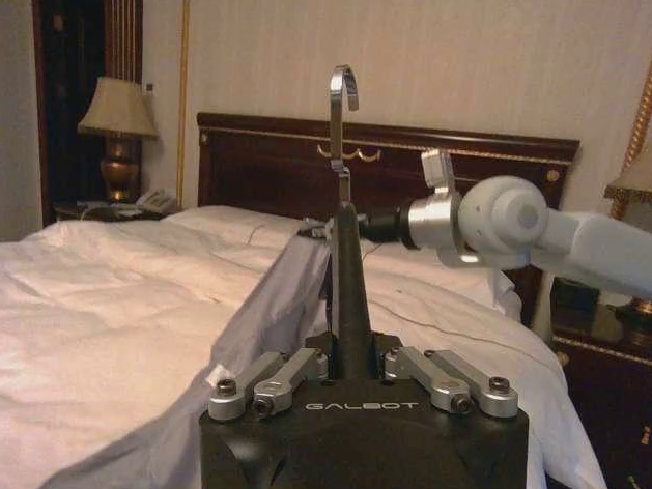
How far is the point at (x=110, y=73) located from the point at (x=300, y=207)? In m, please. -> approx. 1.746 meters
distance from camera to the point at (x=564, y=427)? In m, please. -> approx. 0.769 meters
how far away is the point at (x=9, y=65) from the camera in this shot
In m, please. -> approx. 3.058 meters
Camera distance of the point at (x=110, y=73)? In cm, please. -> approx. 279.0 centimeters
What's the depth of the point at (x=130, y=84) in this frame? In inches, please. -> approx. 95.1 inches
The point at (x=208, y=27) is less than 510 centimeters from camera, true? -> yes
